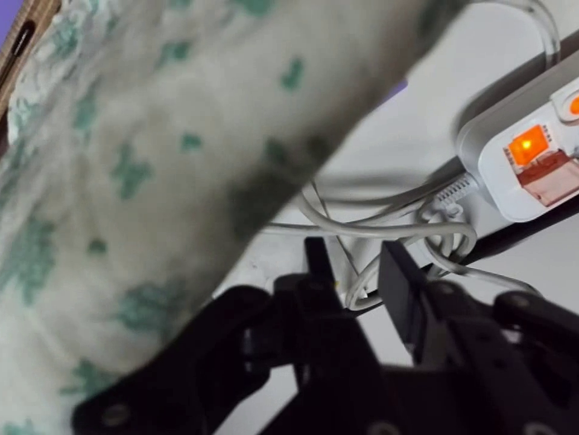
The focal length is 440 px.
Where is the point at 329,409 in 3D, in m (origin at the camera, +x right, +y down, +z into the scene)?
(0.007, 0.035, 0.081)

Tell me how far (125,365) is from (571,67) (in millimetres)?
320

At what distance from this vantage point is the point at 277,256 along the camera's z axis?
1.220ft

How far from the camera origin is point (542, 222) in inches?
15.05

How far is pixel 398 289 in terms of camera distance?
146 mm

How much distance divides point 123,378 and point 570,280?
43.8 cm

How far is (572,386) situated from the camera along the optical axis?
0.11 meters

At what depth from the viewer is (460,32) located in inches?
11.92

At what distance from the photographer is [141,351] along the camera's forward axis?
3.83 inches

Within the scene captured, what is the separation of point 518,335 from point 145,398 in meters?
0.09

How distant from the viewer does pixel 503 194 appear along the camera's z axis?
1.011ft

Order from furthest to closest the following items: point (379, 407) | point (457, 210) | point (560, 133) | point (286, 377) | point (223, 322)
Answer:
point (286, 377) > point (457, 210) > point (560, 133) > point (223, 322) > point (379, 407)

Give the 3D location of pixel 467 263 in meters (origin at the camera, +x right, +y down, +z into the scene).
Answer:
(0.157, 0.040, 0.396)

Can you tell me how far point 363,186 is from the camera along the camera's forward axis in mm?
354

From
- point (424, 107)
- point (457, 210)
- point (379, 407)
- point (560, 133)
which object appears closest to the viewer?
point (379, 407)

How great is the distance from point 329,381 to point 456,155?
11.80 inches

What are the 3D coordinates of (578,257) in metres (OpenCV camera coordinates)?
(0.257, 0.036, 0.403)

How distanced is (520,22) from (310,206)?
0.19m

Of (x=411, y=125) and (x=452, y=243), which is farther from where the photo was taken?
(x=452, y=243)

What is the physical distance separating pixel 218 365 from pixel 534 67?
0.32 meters

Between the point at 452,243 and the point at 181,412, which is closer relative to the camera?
the point at 181,412

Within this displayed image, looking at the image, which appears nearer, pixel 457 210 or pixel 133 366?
pixel 133 366

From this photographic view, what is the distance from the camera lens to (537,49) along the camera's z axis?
311mm
